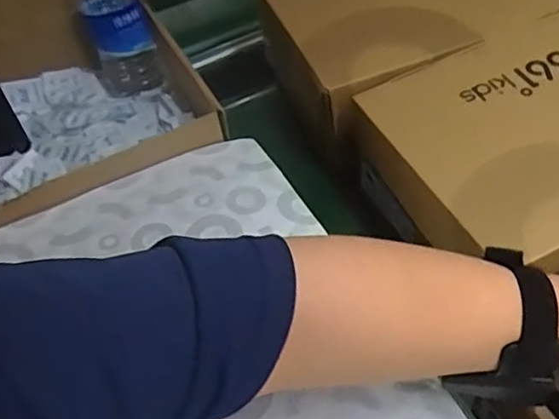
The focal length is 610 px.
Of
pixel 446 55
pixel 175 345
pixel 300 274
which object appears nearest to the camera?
pixel 175 345

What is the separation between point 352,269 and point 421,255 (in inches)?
1.64

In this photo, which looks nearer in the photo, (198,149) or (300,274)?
(300,274)

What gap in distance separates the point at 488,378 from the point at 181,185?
30.7cm

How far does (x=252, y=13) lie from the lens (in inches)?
35.79

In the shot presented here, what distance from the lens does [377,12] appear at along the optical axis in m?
0.692

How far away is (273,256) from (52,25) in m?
0.460

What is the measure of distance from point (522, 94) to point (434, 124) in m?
0.095

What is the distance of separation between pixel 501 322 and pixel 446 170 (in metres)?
0.234

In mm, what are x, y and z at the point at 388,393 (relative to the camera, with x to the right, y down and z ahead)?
(76, 128, 411)

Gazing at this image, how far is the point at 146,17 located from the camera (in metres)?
0.615

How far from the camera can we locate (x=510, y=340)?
0.314 meters

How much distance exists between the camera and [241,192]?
536 millimetres

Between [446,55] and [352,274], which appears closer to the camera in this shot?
[352,274]

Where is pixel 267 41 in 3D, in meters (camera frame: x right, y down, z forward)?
(-0.015, -0.236, 0.887)

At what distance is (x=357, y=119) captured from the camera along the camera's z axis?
0.607m

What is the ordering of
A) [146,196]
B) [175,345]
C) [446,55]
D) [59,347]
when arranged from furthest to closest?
[446,55] > [146,196] > [175,345] > [59,347]

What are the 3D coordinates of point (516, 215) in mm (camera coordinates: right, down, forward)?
(197, 4, 490)

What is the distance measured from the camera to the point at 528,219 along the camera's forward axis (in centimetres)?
48.6

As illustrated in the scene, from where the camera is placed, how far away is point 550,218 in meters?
0.481

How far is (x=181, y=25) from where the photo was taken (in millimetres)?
899

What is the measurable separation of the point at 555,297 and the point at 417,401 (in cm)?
13.6
